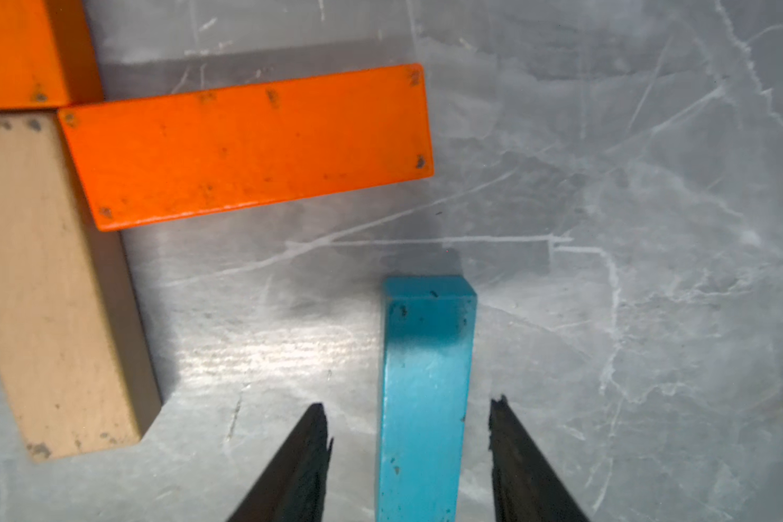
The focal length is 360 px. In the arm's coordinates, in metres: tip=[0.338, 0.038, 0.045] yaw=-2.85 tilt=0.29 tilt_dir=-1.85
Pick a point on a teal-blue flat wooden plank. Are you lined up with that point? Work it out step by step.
Teal-blue flat wooden plank: at (427, 339)
Going straight down, the gripper lands at: (403, 378)
Error right in the picture ~ 0.008 m
Error up in the picture ~ 0.012 m
Picture right, in the arm's axes = (cos(yaw), sin(yaw)) = (cos(-2.85), sin(-2.85)) = (-0.958, -0.287)
Picture up, in the arm's axes = (-sin(yaw), cos(yaw)) = (0.287, -0.958)
Move = error right * picture right + error up * picture up = 0.008 * (-0.958, -0.287) + 0.012 * (0.287, -0.958) = (-0.004, -0.014) m
Target = tip + move = (0.338, 0.038) + (-0.004, -0.014) = (0.334, 0.024) m
Distance to move = sqrt((-0.004)**2 + (-0.014)**2) = 0.015 m
Lined up (within 0.02 m)? 0.015 < 0.02, so yes
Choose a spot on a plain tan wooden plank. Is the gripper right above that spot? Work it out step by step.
Plain tan wooden plank: at (34, 283)
Going straight down, the gripper lands at: (403, 378)
Error right in the picture ~ -0.097 m
Error up in the picture ~ 0.034 m
Picture right, in the arm's axes = (cos(yaw), sin(yaw)) = (cos(-2.85), sin(-2.85)) = (-0.958, -0.287)
Picture up, in the arm's axes = (-sin(yaw), cos(yaw)) = (0.287, -0.958)
Move = error right * picture right + error up * picture up = -0.097 * (-0.958, -0.287) + 0.034 * (0.287, -0.958) = (0.103, -0.005) m
Target = tip + move = (0.338, 0.038) + (0.103, -0.005) = (0.441, 0.033) m
Distance to move = sqrt(0.103**2 + (-0.005)**2) = 0.103 m
Lined up (within 0.02 m)? 0.103 >= 0.02, so no
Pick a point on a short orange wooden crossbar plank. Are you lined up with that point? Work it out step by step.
Short orange wooden crossbar plank: at (248, 147)
Going straight down, the gripper lands at: (403, 378)
Error right in the picture ~ -0.041 m
Error up in the picture ~ 0.068 m
Picture right, in the arm's axes = (cos(yaw), sin(yaw)) = (cos(-2.85), sin(-2.85)) = (-0.958, -0.287)
Picture up, in the arm's axes = (-sin(yaw), cos(yaw)) = (0.287, -0.958)
Move = error right * picture right + error up * picture up = -0.041 * (-0.958, -0.287) + 0.068 * (0.287, -0.958) = (0.059, -0.053) m
Target = tip + move = (0.338, 0.038) + (0.059, -0.053) = (0.397, -0.015) m
Distance to move = sqrt(0.059**2 + (-0.053)**2) = 0.079 m
Lined up (within 0.02 m)? 0.079 >= 0.02, so no
